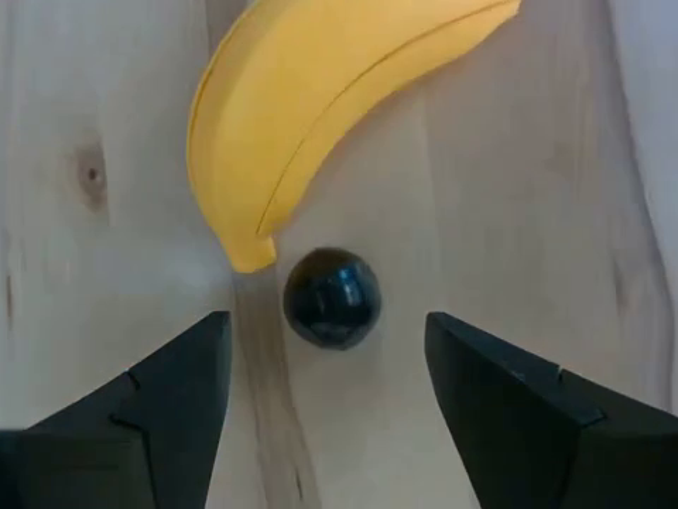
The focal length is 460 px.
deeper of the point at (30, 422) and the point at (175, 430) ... point at (30, 422)
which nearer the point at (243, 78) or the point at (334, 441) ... point at (243, 78)
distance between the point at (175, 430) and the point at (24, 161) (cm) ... 9.9
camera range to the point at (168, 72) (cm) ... 12.2
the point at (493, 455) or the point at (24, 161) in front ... point at (493, 455)
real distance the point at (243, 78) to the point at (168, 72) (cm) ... 4.1
